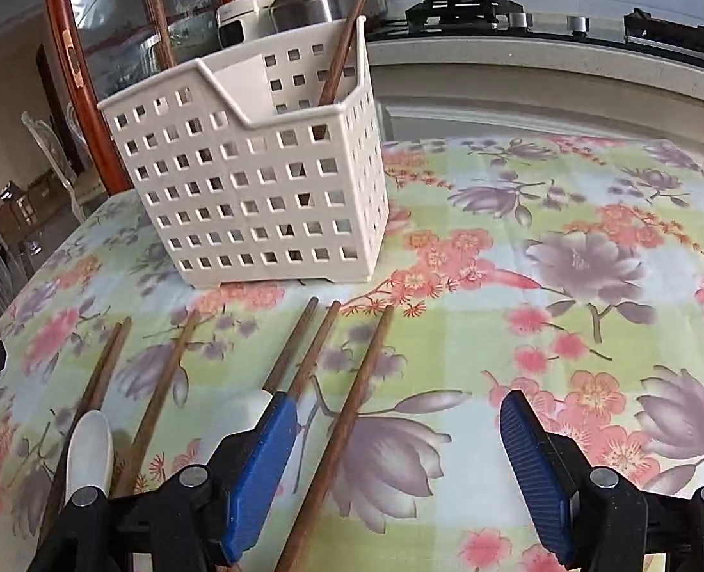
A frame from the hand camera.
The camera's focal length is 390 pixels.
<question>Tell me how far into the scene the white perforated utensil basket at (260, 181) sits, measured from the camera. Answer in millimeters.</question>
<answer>The depth is 204 millimetres.</answer>
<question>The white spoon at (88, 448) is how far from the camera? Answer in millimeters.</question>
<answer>Estimated at 161 millimetres.</answer>
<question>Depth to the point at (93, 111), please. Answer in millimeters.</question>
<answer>Estimated at 1023 millimetres.</answer>
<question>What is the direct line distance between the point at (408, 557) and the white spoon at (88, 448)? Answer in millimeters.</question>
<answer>Just about 165 millimetres.</answer>
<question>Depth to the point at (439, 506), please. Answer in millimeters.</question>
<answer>About 129 millimetres.</answer>
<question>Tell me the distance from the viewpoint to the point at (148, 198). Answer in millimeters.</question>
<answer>Estimated at 226 millimetres.</answer>
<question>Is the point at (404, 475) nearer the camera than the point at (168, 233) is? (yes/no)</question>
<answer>yes</answer>
